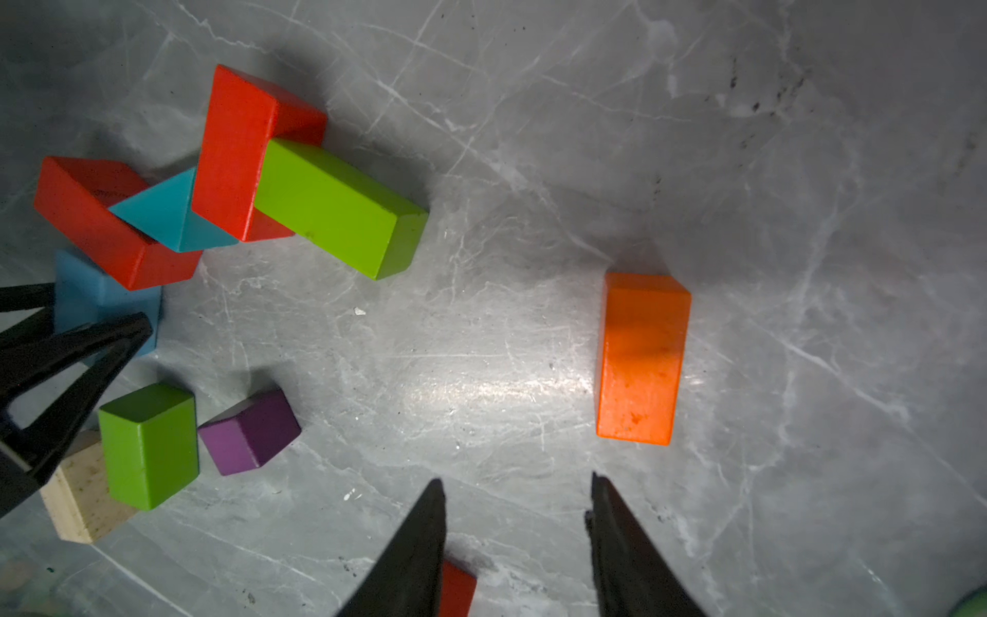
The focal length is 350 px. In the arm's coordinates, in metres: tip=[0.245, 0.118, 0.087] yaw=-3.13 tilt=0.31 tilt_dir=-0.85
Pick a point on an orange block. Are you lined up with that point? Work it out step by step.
Orange block: at (645, 303)
Where the gripper would land: (537, 372)
Gap right in the image: about 0.041 m
Gap up in the image: about 0.043 m
Image right, in the arm's axes = (cos(yaw), sin(yaw)) = (cos(-3.13), sin(-3.13)) = (-1.000, -0.012)
Image up, in the arm's axes = (-sin(yaw), cos(yaw)) = (0.012, -1.000)
Move = gap right * image right + gap up * image up = 0.041 * (-1.000, -0.012) + 0.043 * (0.012, -1.000) = (-0.040, -0.043) m
Target = tip + move = (0.245, 0.118) + (-0.040, -0.043) = (0.205, 0.075) m
Length of the move = sqrt((-0.040)^2 + (-0.043)^2) = 0.059 m
Lined up (within 0.02 m)? 0.059 >= 0.02, so no
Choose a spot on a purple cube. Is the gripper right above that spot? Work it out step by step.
Purple cube: at (251, 431)
Where the gripper would land: (537, 372)
Gap right in the image: about -0.151 m
Gap up in the image: about -0.036 m
Image right, in the arm's axes = (cos(yaw), sin(yaw)) = (cos(-3.13), sin(-3.13)) = (-1.000, -0.012)
Image up, in the arm's axes = (-sin(yaw), cos(yaw)) = (0.012, -1.000)
Move = gap right * image right + gap up * image up = -0.151 * (-1.000, -0.012) + (-0.036) * (0.012, -1.000) = (0.151, 0.038) m
Target = tip + move = (0.245, 0.118) + (0.151, 0.038) = (0.396, 0.156) m
Length of the move = sqrt(0.151^2 + 0.038^2) = 0.156 m
Lined up (within 0.02 m)? 0.156 >= 0.02, so no
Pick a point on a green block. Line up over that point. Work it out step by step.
Green block: at (316, 194)
Where the gripper would land: (537, 372)
Gap right in the image: about -0.089 m
Gap up in the image: about 0.078 m
Image right, in the arm's axes = (cos(yaw), sin(yaw)) = (cos(-3.13), sin(-3.13)) = (-1.000, -0.012)
Image up, in the arm's axes = (-sin(yaw), cos(yaw)) = (0.012, -1.000)
Move = gap right * image right + gap up * image up = -0.089 * (-1.000, -0.012) + 0.078 * (0.012, -1.000) = (0.090, -0.077) m
Target = tip + move = (0.245, 0.118) + (0.090, -0.077) = (0.335, 0.041) m
Length of the move = sqrt(0.090^2 + (-0.077)^2) = 0.118 m
Lined up already (within 0.02 m)? 0.118 >= 0.02, so no
